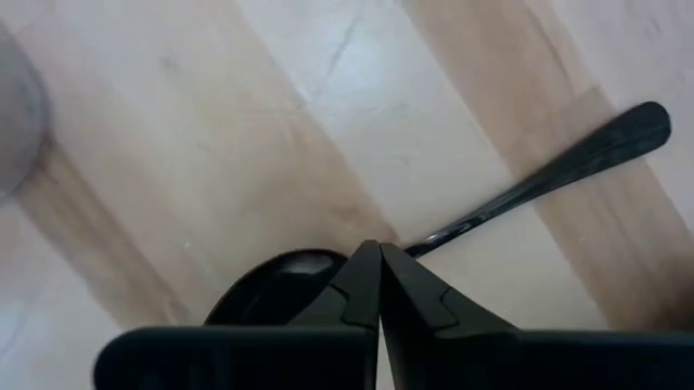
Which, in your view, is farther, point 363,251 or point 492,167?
point 492,167

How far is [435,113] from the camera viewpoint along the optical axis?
0.12 meters

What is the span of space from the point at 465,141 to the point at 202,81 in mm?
88

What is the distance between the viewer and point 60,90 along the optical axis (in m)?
0.10

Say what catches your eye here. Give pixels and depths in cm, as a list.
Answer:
- black spoon (521, 195): 12.1 cm

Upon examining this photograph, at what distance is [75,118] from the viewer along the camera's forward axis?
106 mm

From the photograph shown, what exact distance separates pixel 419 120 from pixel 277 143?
4.7cm

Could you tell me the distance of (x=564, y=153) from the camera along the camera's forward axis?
0.12 metres

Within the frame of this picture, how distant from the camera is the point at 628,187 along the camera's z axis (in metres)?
0.13

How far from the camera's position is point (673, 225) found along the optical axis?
5.08 inches

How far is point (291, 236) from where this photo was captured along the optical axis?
11.5cm

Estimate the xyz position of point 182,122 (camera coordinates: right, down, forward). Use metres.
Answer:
(-0.051, -0.023, 0.109)

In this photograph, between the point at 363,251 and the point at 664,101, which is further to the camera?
the point at 664,101

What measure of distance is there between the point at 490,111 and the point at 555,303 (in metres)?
0.07

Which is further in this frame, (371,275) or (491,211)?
(491,211)

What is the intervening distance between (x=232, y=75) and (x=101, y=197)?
0.06m

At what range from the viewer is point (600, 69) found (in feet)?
0.40

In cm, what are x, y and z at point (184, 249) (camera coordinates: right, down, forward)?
(-5.1, 1.7, 11.1)
